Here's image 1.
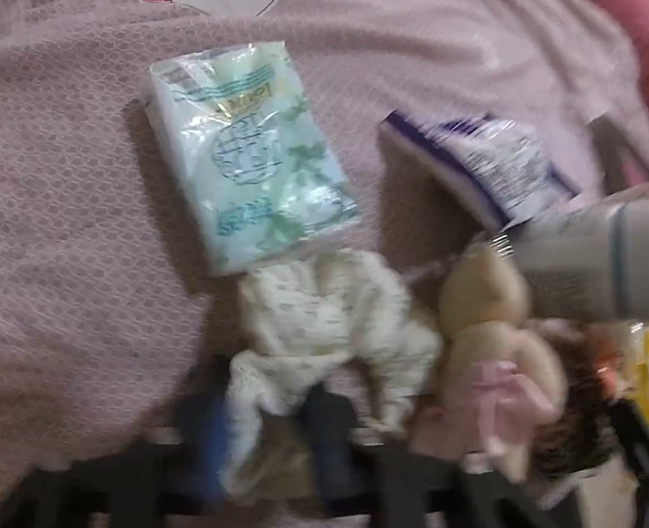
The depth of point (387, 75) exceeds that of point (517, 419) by 2.7 inches.
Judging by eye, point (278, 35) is 5.7 inches from the camera.
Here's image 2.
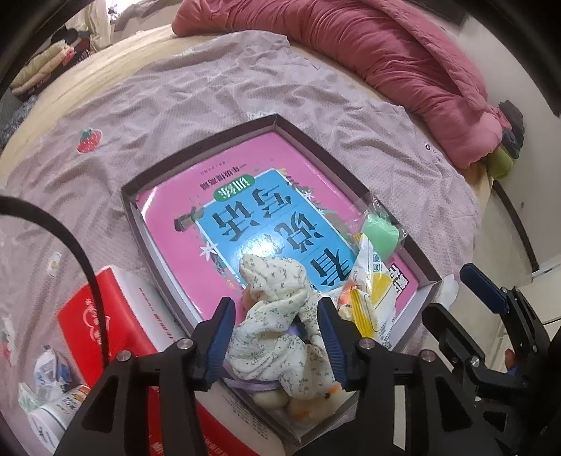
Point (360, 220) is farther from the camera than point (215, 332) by 6.1 inches.
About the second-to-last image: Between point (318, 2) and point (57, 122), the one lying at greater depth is point (318, 2).
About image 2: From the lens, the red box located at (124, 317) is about 3.9 inches away.
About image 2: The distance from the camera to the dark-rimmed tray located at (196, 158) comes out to 9.2 inches.
